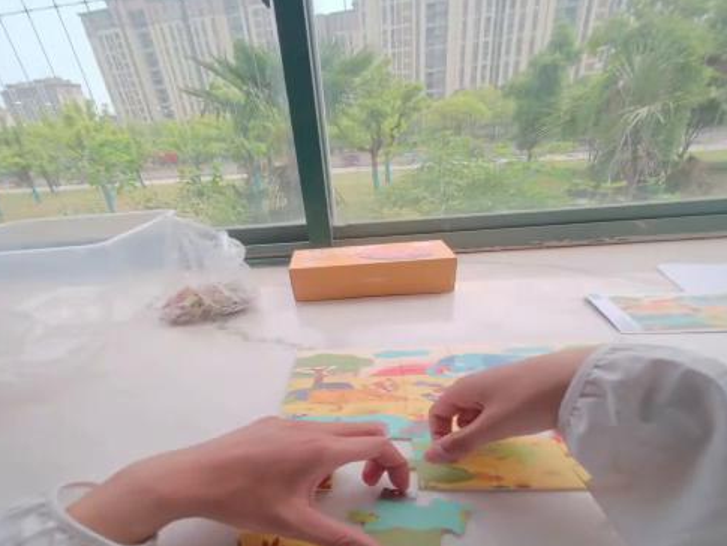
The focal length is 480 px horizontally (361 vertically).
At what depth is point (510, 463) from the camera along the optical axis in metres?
0.299

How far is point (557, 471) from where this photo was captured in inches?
11.36

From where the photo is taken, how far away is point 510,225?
88.1 cm

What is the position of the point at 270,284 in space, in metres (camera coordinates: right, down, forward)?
(-0.146, 0.027, 0.744)

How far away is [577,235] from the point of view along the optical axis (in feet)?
2.940

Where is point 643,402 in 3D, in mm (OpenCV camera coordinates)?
(130, 80, 220)

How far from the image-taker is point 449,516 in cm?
25.4

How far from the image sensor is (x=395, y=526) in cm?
24.6

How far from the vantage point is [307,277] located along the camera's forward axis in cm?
65.1

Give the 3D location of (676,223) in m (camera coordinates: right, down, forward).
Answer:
(0.525, -0.097, 0.900)

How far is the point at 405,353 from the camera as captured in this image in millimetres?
485

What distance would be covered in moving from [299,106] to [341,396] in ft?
1.874

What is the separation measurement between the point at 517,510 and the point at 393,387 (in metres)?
0.176

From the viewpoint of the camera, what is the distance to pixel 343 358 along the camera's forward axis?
47.9 centimetres

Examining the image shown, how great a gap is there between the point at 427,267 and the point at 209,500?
50.5 centimetres

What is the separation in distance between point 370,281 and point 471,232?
0.978 feet
